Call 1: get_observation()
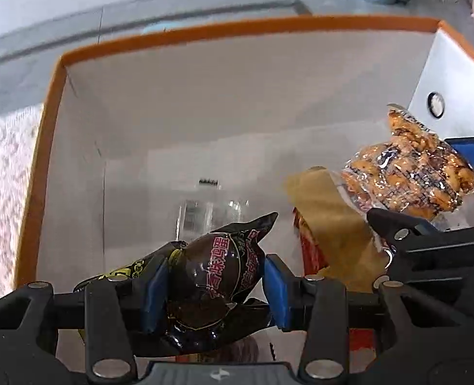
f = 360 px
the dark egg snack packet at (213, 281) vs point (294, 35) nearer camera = dark egg snack packet at (213, 281)
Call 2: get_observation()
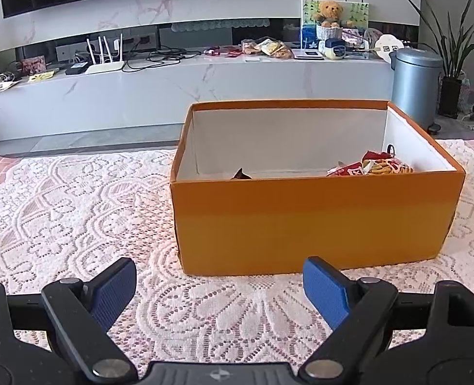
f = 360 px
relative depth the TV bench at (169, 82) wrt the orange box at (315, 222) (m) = 1.331
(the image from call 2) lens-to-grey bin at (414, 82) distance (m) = 1.508
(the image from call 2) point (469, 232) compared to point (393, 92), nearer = point (469, 232)
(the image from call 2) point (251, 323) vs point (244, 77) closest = point (251, 323)
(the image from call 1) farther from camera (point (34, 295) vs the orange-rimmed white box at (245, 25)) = orange-rimmed white box at (245, 25)
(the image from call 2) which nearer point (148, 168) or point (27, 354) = point (27, 354)
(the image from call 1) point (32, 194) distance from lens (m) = 0.142
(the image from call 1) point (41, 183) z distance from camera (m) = 0.152
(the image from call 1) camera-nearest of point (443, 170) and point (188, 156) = point (443, 170)
